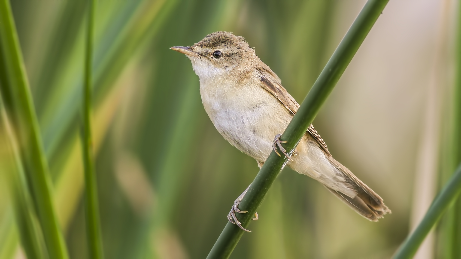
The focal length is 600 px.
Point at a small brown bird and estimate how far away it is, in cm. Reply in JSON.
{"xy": [266, 118], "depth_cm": 26.9}
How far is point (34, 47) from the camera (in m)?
0.313
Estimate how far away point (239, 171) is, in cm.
31.7
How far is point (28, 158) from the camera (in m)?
0.199
